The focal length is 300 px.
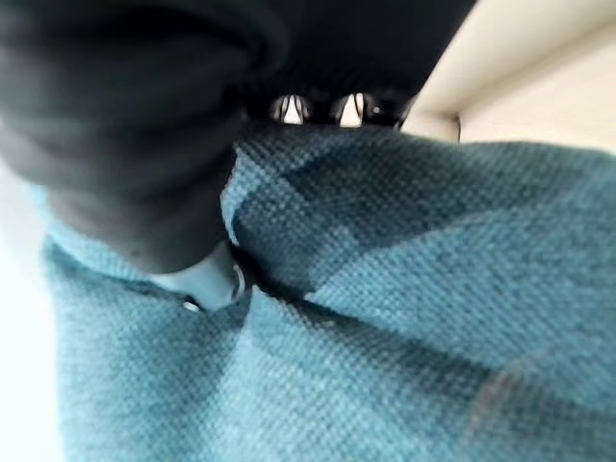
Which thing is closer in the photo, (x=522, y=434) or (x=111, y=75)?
(x=111, y=75)

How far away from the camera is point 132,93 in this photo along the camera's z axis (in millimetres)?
42

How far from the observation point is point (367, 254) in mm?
91

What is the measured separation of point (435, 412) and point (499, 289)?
0.122 ft

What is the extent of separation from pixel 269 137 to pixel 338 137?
0.069 feet

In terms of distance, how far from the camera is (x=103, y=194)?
0.174 ft

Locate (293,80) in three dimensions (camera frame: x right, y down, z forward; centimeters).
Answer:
(0.0, -4.2, 7.8)

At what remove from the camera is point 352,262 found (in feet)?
0.303

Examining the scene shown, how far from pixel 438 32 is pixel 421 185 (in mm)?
37

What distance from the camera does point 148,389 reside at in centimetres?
10.4

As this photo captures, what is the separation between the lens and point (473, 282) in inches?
3.31

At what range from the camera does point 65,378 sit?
107mm

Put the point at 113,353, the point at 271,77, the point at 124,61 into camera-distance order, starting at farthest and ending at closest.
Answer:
the point at 113,353 → the point at 271,77 → the point at 124,61

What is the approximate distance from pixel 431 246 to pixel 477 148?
0.032 m

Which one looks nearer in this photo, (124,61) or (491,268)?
(124,61)

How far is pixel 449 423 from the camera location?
80mm

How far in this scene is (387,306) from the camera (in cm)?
9.0

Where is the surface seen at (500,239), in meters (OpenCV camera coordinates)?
(0.057, -0.002, 0.084)

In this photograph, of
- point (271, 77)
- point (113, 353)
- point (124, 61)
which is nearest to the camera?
point (124, 61)

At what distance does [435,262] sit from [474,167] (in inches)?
1.15

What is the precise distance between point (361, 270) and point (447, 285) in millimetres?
24

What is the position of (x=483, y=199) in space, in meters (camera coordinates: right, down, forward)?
(0.054, -0.013, 0.086)
